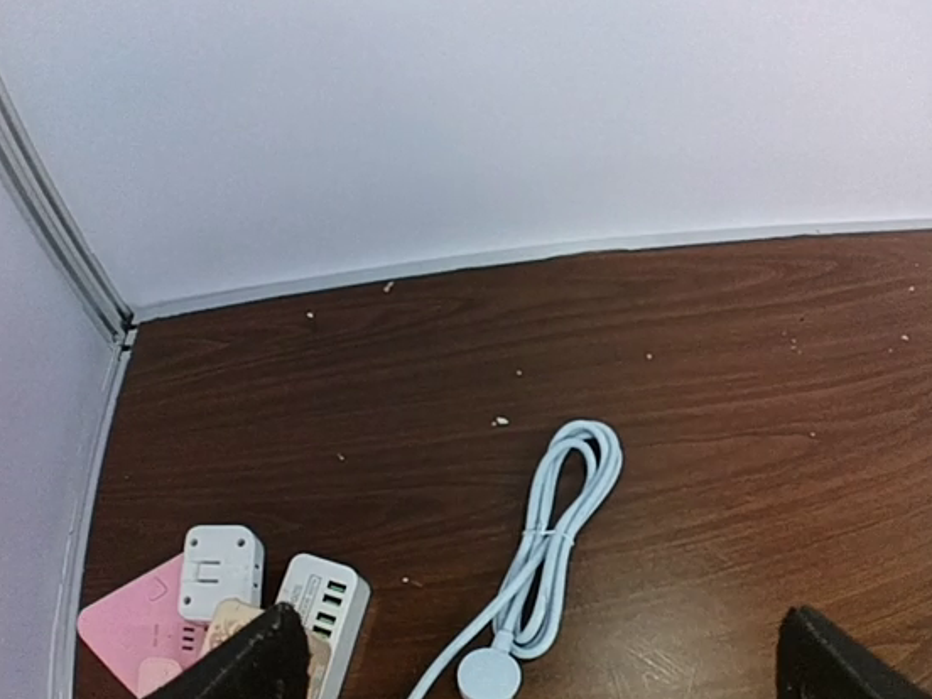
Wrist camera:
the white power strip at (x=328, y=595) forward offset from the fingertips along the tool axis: 162mm
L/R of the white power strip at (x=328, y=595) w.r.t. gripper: Left
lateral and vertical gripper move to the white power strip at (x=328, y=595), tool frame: 133mm to the left, then 183mm down
